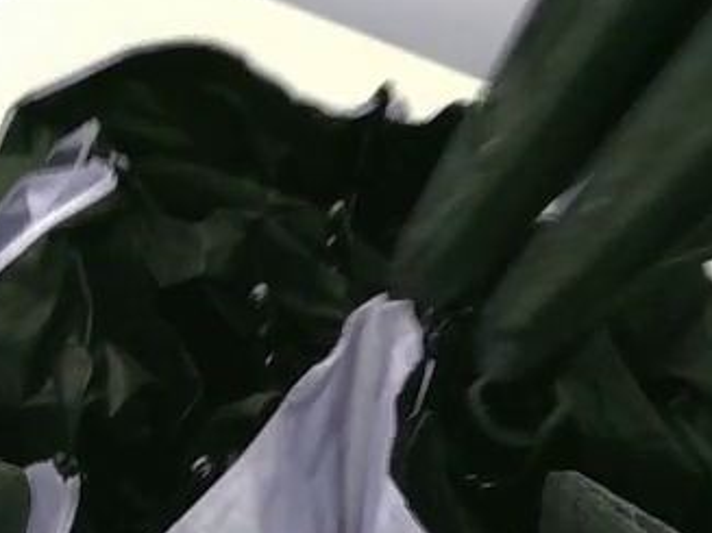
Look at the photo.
1. Say which is more distant from the camera: the spot at pixel (641, 11) or the spot at pixel (140, 501). Format: JSON
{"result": "spot at pixel (140, 501)"}
2. Can you tell how far the spot at pixel (190, 192) is from the camera? [mm] Format: JSON
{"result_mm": 228}
3. Need depth of the spot at pixel (77, 25) from the camera. [mm] Format: JSON
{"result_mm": 761}
4. For this image, determine the depth of the spot at pixel (62, 481). [mm] Format: JSON
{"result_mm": 184}
5. What's the camera's distance to the spot at pixel (22, 368)? [mm] Format: JSON
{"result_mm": 186}
